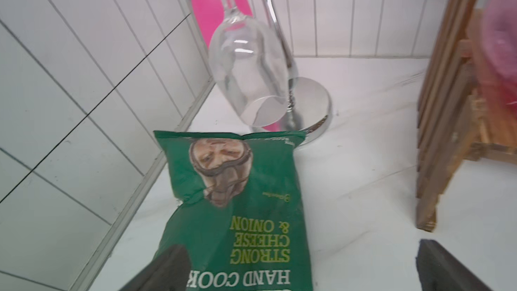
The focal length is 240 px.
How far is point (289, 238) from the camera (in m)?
0.245
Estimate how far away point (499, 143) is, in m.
0.154
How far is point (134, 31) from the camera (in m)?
0.401
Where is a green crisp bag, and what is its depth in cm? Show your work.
Pixel: (237, 220)
Opposite edges: (164, 230), (305, 227)
Size in pixels = √((305 − 164)² + (230 − 227)²) = 141 px
True size ≈ 13.9 cm
Depth = focal length × true size / size in pixels = 240 × 13.9 / 141 = 23.7 cm
